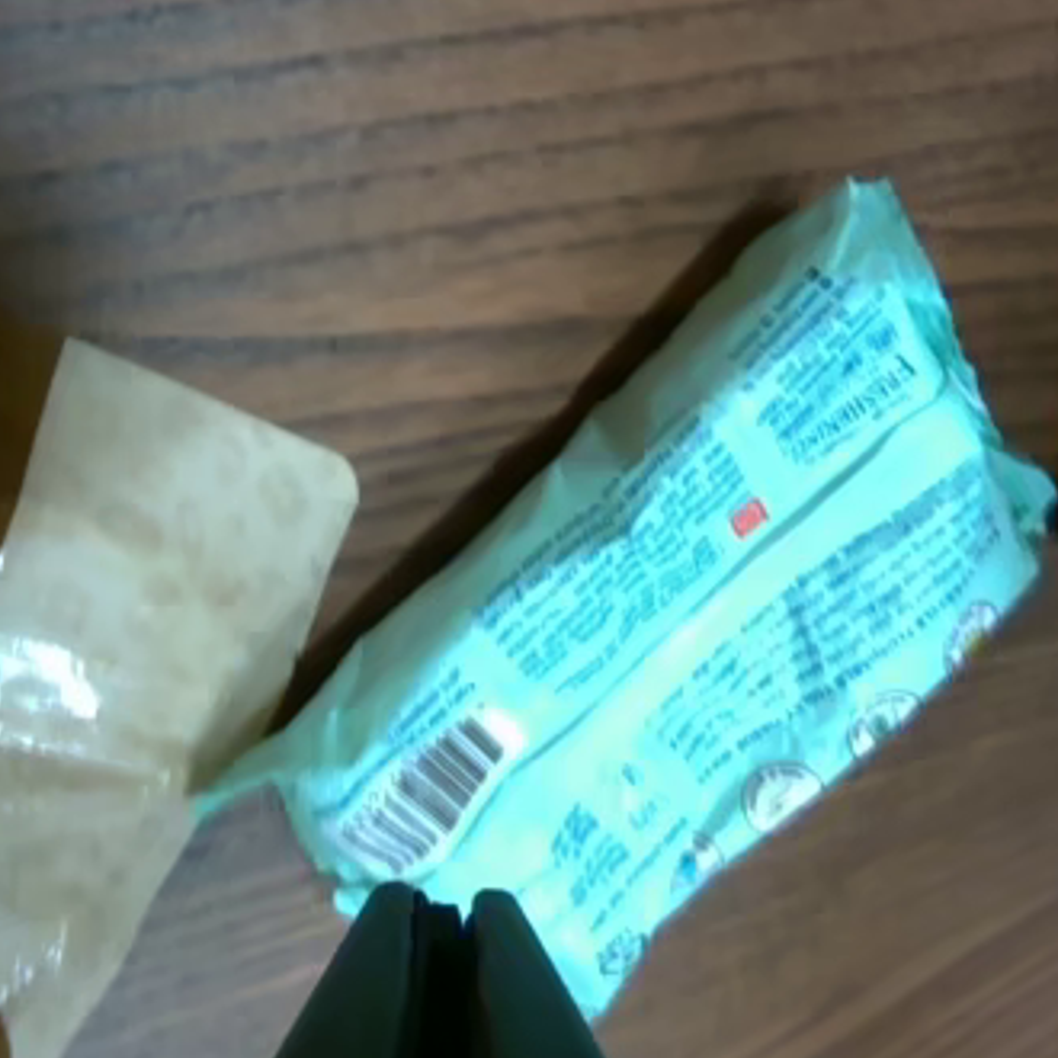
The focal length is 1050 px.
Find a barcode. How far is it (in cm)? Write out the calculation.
Location: (408, 819)
Edges: (369, 857), (507, 718)
Size in the image = √((507 − 369)² + (857 − 718)²) = 196 px
Real size ≈ 2.7 cm
Depth = focal length × real size ÷ size in the image = 1050 × 2.7 ÷ 196 = 14.5 cm
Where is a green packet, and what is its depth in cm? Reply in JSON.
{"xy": [742, 578], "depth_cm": 14.7}
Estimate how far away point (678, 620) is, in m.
0.147
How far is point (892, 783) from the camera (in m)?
0.216
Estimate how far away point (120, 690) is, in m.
0.136
